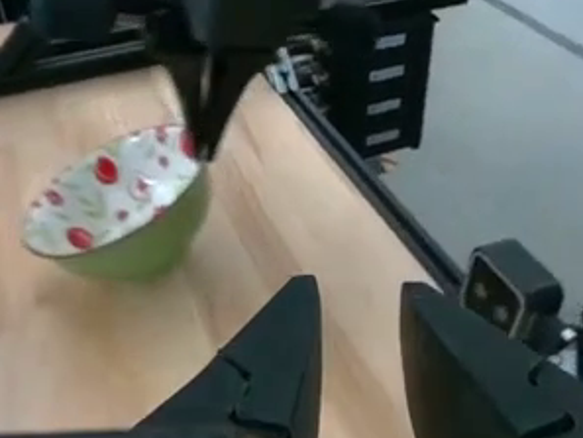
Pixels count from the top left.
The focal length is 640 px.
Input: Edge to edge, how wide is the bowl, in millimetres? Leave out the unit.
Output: 105
